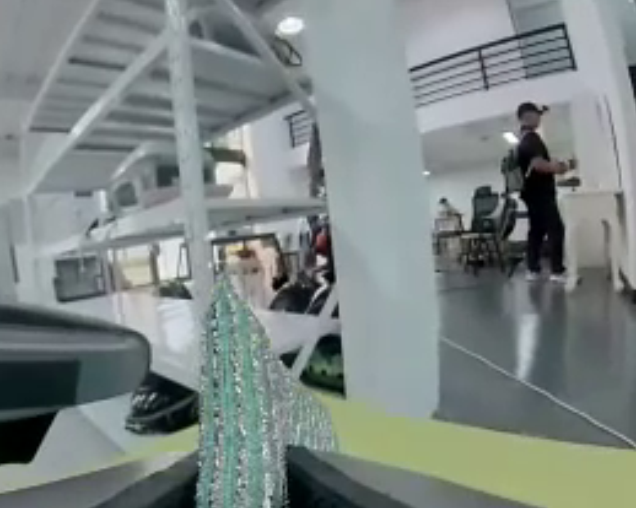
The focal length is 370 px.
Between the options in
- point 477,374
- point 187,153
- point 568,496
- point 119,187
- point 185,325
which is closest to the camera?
point 568,496

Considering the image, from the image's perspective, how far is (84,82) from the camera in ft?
5.05

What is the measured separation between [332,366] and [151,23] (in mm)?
1532

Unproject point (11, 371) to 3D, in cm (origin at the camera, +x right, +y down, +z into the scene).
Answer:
(-10.3, 4.0, 9.6)

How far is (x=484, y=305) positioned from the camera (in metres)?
2.70

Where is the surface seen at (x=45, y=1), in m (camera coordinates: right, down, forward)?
(-1.882, -1.900, 1.958)

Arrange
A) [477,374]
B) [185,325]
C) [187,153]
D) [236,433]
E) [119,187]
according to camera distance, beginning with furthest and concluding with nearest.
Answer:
[477,374] → [185,325] → [119,187] → [187,153] → [236,433]

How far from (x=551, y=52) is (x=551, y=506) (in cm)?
651.0

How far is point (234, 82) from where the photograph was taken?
1.10 m

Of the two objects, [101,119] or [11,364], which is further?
[101,119]

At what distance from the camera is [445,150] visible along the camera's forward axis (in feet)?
19.99

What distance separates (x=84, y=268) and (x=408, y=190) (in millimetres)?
5119

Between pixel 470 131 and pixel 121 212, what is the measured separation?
233.88 inches

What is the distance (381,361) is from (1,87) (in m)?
4.21

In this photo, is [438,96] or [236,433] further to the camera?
[438,96]

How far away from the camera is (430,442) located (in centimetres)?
40.2

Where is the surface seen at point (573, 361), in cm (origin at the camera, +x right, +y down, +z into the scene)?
(115.7, 46.1, 150.9)

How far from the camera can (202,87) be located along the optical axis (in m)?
1.10

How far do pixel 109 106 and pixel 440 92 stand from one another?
5.87 meters

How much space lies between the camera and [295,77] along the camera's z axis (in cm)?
113.6

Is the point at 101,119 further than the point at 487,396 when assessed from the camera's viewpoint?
No

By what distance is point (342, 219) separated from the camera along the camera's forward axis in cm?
107.1

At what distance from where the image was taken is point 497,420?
1.15 metres
